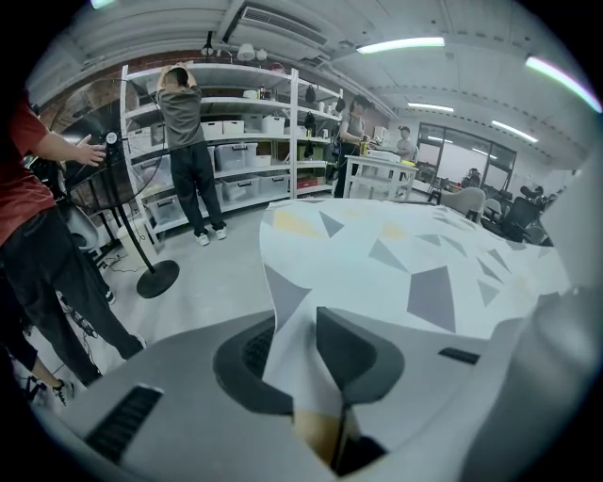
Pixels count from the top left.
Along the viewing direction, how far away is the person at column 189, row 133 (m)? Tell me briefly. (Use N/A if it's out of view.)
0.77 metres or so.
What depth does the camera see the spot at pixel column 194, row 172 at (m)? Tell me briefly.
It's 0.95 metres away.
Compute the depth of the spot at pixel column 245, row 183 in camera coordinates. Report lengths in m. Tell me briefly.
Looks like 1.61 metres.
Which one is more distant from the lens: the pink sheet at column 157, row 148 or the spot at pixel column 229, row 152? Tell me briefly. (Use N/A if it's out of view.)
N/A
